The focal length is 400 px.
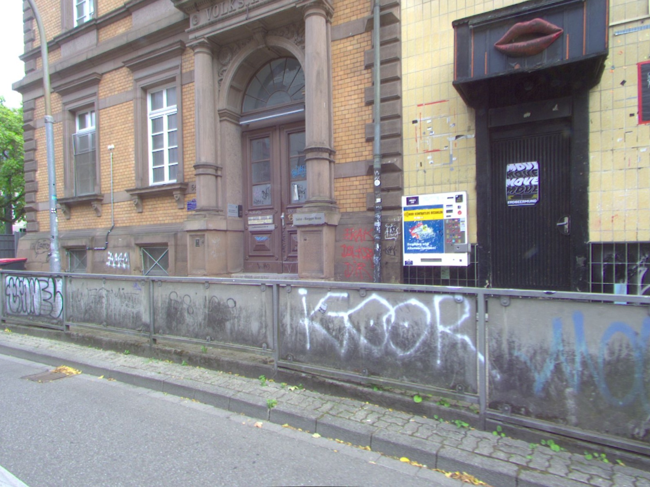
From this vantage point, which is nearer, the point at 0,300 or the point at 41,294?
the point at 41,294

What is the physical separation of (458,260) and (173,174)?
686cm

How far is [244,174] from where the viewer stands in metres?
8.71

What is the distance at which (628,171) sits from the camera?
524cm

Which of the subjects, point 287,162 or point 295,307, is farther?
point 287,162

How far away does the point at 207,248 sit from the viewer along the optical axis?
25.8 feet

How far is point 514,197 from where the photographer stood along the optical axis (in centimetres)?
598

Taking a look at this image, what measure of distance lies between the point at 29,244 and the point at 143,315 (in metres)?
8.91

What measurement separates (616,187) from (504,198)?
133 centimetres

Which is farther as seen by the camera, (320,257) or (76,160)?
(76,160)

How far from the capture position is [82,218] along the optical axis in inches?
419

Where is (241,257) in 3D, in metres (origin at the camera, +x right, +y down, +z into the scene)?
(-1.82, 0.29, 8.63)

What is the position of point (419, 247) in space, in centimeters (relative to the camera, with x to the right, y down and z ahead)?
(141, 6, 596)

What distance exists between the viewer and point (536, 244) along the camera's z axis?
584cm

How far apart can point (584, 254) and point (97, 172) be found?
10.9m

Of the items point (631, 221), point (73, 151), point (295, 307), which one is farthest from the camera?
point (73, 151)

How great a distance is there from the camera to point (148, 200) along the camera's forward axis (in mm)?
9405

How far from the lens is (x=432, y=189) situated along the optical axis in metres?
6.37

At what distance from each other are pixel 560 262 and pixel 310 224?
3.75 meters

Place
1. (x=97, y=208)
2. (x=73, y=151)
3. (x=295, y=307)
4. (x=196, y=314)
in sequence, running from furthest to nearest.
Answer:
1. (x=73, y=151)
2. (x=97, y=208)
3. (x=196, y=314)
4. (x=295, y=307)

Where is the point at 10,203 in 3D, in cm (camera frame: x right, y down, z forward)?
(-1967, -243, 2439)

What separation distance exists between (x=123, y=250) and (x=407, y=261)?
707 cm

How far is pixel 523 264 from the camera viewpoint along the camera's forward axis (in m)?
5.94
